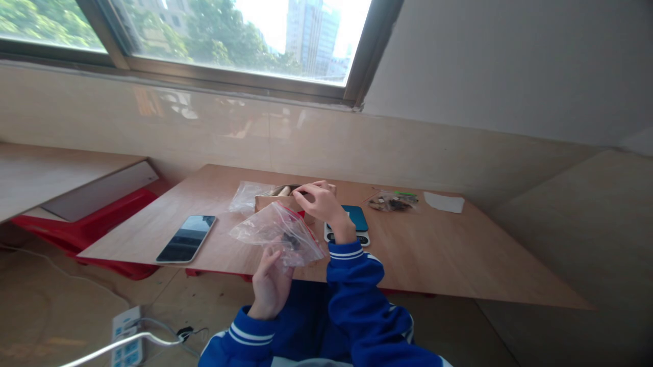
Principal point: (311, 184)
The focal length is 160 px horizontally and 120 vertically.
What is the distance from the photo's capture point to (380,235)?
51.3cm

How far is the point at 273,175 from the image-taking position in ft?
2.467

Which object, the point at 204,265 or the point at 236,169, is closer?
the point at 204,265

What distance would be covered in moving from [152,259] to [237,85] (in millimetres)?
673

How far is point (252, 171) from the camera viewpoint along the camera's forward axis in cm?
75.8

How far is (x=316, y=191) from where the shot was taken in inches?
12.02

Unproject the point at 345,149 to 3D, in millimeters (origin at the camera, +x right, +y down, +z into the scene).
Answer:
(139, -191, 672)

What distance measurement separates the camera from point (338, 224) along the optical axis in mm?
284

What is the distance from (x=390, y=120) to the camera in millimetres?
569

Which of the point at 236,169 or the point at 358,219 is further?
the point at 236,169

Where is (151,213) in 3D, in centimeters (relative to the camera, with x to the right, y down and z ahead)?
(-46.8, 11.2, 47.5)

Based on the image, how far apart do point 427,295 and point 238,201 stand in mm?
1125

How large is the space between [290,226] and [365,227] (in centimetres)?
31.8

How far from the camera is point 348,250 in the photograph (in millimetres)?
280

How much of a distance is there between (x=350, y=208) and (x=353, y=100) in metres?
0.466

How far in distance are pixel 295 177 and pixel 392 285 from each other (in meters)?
0.583

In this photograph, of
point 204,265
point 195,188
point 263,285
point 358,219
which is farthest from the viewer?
point 195,188

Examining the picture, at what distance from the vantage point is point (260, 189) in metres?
0.538

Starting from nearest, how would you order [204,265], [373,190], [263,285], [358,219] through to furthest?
[263,285], [204,265], [358,219], [373,190]

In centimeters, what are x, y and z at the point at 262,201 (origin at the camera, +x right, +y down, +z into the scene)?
(-10.0, 4.6, 32.8)

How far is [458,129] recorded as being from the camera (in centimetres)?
58.1

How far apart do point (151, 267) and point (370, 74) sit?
1.408 m

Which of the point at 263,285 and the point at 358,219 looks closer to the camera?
the point at 263,285
